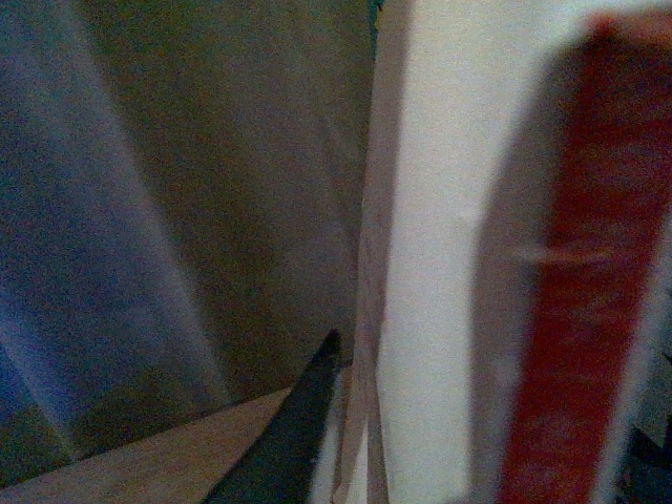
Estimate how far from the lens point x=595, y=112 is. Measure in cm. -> Roughly 6.6 centimeters
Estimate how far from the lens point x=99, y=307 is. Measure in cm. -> Roughly 37.3 centimeters
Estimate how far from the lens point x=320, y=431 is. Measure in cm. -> Roughly 7.4 centimeters
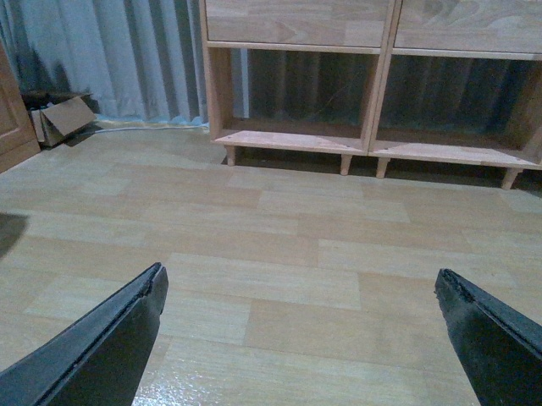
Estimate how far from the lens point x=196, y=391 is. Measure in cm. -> Roughly 59.0 centimeters
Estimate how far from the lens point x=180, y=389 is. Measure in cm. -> Roughly 59.2 centimeters
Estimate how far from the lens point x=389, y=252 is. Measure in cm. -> Roughly 91.6 centimeters
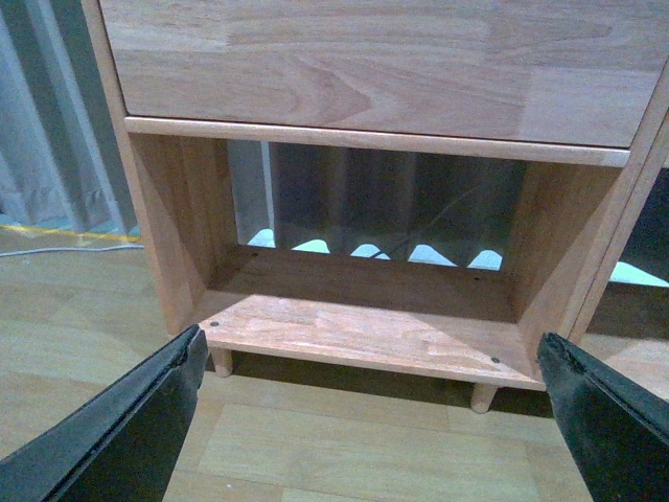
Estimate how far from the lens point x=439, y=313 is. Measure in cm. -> Roughly 72.3 centimeters
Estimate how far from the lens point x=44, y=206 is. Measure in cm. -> Roughly 112.7 centimeters
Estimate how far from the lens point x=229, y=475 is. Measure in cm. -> Roughly 61.0 centimeters
